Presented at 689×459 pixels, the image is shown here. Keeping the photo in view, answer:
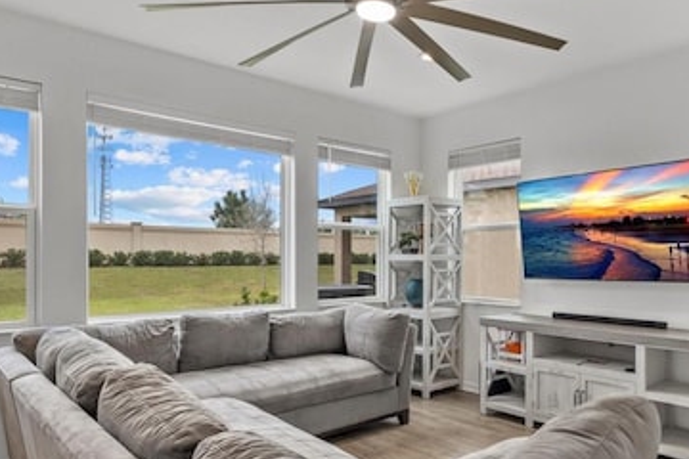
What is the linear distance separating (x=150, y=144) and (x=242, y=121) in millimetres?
675

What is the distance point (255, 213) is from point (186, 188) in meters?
0.55

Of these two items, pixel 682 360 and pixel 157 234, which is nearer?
pixel 682 360

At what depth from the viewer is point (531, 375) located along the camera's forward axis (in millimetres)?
3649

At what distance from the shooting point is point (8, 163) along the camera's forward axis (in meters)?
3.52

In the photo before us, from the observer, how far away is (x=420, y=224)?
4.84 metres

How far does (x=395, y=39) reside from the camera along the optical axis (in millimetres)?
3452

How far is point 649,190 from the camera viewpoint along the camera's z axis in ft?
10.9

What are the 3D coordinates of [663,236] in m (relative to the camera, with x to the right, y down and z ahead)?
(2.14, 0.04, 3.28)

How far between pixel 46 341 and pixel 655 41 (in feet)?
12.8

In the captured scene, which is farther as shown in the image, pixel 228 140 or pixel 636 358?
pixel 228 140

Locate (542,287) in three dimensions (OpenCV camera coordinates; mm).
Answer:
(1645, 486, 4160)

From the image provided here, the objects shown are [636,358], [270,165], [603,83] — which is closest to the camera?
[636,358]

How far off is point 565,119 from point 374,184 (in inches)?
74.5

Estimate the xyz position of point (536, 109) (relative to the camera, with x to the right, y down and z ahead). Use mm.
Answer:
(1605, -984, 4274)

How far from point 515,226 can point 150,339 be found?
9.76 feet

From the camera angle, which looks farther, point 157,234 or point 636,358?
point 157,234

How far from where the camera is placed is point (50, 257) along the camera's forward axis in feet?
11.5

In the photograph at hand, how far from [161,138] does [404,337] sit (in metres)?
2.26

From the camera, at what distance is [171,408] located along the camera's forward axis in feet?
4.95

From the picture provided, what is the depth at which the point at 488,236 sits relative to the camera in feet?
15.5

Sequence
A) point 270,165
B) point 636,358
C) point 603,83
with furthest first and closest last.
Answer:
point 270,165, point 603,83, point 636,358

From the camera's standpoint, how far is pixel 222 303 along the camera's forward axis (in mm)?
4264
